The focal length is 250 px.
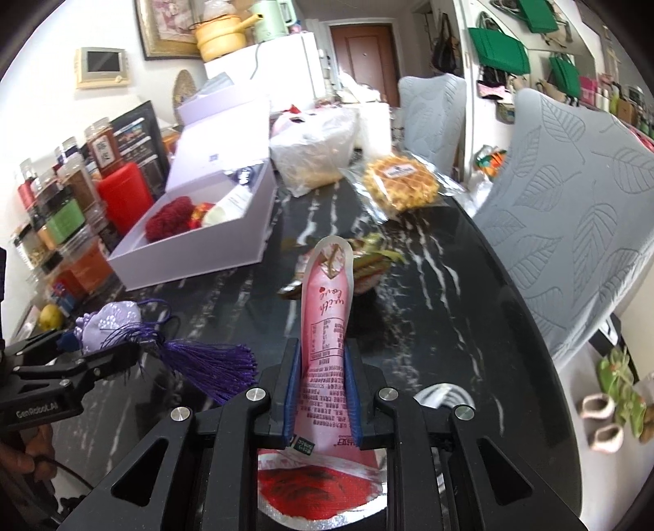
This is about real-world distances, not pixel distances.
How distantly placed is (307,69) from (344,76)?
0.60 m

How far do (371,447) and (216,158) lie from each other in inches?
19.65

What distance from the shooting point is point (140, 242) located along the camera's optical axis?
1.076 ft

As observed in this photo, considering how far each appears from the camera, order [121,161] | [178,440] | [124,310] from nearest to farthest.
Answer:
[178,440] → [124,310] → [121,161]

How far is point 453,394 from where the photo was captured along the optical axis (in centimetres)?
12.5

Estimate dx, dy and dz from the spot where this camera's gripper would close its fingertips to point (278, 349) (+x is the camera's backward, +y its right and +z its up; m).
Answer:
(-0.060, -0.034, -0.019)

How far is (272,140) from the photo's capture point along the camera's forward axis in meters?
0.38

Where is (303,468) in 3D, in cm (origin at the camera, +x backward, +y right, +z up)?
(-8.5, -0.8, -8.1)

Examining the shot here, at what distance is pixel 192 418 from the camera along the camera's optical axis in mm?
63

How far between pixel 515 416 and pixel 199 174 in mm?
546

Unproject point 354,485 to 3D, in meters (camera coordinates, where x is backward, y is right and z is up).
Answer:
(-0.077, 0.013, -0.085)

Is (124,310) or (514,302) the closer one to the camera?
(124,310)

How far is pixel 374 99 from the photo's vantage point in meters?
0.46

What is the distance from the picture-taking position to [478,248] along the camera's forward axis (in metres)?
0.23

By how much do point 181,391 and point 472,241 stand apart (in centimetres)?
32.2

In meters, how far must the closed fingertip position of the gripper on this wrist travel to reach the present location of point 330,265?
0.04

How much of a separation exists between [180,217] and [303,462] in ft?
1.25

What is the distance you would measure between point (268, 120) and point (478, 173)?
5.489 feet

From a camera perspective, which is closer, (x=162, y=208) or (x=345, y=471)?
(x=345, y=471)

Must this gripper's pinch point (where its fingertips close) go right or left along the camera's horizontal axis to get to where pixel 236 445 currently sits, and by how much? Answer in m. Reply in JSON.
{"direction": "left", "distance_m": 0.024}

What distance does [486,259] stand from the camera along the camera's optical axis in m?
0.22

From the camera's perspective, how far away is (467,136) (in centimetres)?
147.2

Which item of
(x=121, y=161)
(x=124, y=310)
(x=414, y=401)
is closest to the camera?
(x=414, y=401)

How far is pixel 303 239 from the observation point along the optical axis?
0.959 feet

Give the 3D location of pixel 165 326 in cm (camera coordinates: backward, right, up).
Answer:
(-22.7, -16.5, -5.0)

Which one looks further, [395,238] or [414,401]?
[395,238]

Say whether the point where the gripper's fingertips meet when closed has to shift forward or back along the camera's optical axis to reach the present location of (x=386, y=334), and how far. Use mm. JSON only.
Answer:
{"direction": "forward", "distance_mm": 54}
